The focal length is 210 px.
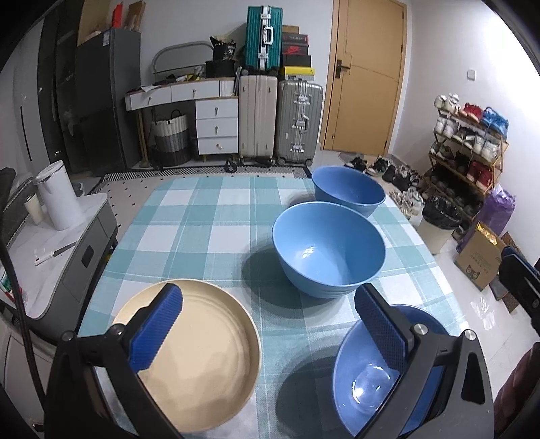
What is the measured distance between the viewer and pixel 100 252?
0.584m

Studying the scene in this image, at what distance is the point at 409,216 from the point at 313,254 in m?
1.240

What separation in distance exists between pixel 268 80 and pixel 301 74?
31.2cm

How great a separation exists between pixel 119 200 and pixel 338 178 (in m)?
1.481

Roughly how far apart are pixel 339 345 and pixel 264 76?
1651mm

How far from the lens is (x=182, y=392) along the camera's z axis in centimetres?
16.7

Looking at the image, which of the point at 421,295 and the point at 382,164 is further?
the point at 382,164

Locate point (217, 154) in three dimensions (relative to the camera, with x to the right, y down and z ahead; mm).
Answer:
(-444, -619, 1730)

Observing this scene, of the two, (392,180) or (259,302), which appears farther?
(392,180)

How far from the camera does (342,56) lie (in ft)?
4.876

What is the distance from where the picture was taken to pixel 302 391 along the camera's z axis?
0.188m

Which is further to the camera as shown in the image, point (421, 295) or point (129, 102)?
point (129, 102)

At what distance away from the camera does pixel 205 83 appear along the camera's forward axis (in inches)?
49.90

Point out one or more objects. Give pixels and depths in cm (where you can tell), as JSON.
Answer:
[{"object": "white kettle", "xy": [57, 199]}, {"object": "cardboard box", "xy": [479, 260]}, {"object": "low side cabinet", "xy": [67, 257]}, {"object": "shoe rack", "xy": [469, 145]}, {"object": "checked tablecloth", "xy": [202, 209], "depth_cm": 45.6}]

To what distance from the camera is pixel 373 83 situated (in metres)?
1.664

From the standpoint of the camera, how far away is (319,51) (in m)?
1.464

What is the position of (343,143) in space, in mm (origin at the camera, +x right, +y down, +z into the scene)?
(867, -933, 2142)

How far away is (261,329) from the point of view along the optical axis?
25.6cm
